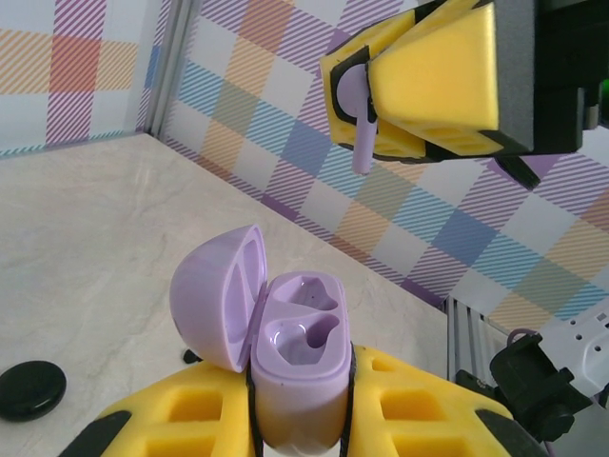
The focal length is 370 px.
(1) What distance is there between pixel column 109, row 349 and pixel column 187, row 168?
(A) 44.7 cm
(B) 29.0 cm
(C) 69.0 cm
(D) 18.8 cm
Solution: A
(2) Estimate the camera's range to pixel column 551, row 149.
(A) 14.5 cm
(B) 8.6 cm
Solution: A
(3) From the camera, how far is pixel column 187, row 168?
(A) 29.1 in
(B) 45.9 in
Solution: A
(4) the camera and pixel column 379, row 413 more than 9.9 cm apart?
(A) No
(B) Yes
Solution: A
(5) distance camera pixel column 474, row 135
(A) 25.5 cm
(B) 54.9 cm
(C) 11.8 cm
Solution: C
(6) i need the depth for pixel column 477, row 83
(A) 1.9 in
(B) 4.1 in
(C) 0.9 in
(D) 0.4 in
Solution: B
